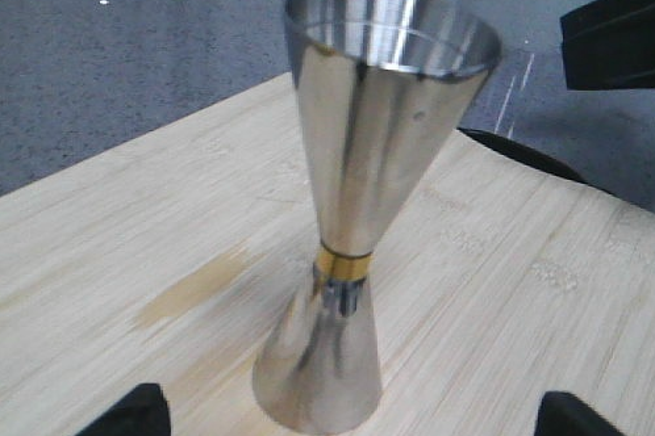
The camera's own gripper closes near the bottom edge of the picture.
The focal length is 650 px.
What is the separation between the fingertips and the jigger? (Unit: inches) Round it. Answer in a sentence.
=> The jigger is 2 in away.
